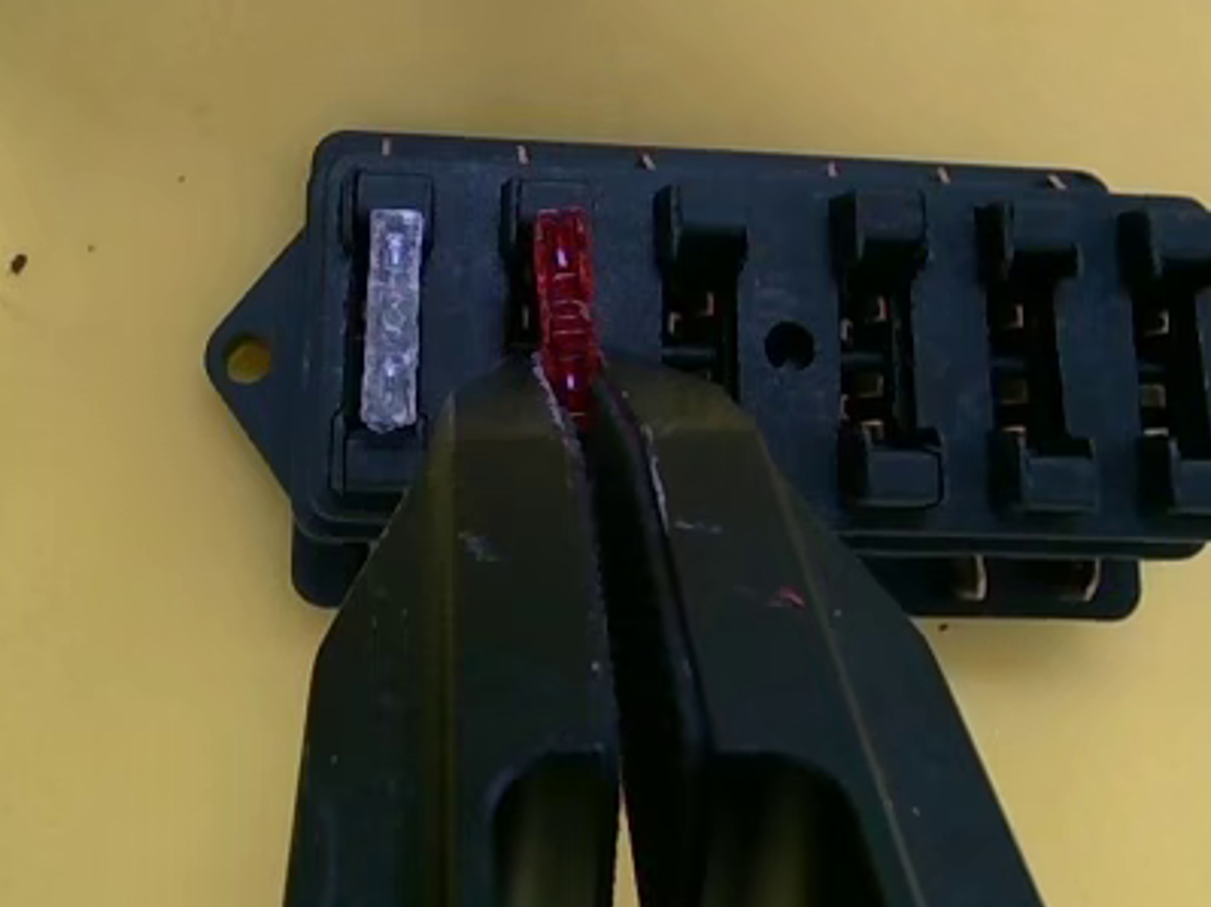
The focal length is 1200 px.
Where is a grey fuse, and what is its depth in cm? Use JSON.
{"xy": [393, 292], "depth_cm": 11.5}
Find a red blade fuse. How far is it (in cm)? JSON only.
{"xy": [563, 241], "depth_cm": 10.9}
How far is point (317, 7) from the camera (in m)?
0.136
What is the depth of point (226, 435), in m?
0.127
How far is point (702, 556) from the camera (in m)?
0.067
